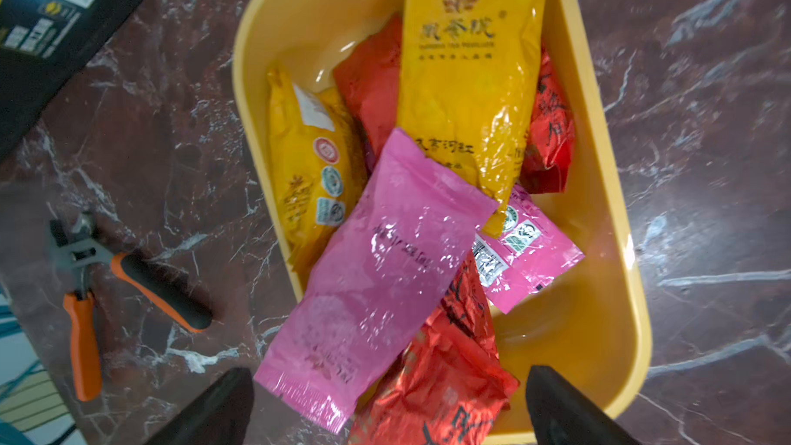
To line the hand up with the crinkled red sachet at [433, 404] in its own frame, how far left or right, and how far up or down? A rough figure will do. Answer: 2 centimeters to the right and 4 centimeters down
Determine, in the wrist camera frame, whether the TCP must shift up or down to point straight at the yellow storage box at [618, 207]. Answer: up
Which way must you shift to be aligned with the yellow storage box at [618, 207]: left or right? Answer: right
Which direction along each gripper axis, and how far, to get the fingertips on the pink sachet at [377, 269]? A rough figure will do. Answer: 0 centimeters to the left, 1 centimeter up and 4 centimeters forward
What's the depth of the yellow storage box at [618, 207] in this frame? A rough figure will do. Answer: roughly 12 centimeters
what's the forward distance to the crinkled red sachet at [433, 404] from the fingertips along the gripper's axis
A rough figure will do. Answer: roughly 2 centimeters
